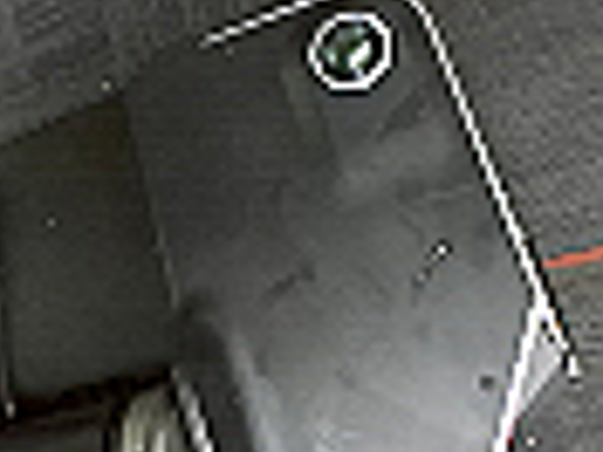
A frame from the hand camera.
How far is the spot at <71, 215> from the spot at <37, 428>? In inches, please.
distance from the spot at <71, 215> to the spot at <37, 428> is roughly 7.6 inches

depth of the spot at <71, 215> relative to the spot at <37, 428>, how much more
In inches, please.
The spot at <71, 215> sits deeper in the scene than the spot at <37, 428>, by 4.9 inches.

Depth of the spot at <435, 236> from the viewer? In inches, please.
The spot at <435, 236> lies at roughly 16.2 inches from the camera.

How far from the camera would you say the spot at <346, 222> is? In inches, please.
Relative to the camera, the spot at <346, 222> sits at a depth of 16.6 inches.

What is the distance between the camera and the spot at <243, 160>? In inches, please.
Relative to the camera, the spot at <243, 160> sits at a depth of 17.4 inches.

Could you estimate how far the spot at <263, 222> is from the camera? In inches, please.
The spot at <263, 222> is at a depth of 17.1 inches.

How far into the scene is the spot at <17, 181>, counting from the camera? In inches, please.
In this image, the depth of the spot at <17, 181> is roughly 20.7 inches.

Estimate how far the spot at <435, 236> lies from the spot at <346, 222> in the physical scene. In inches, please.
Taking depth into account, the spot at <346, 222> and the spot at <435, 236> are 2.2 inches apart.

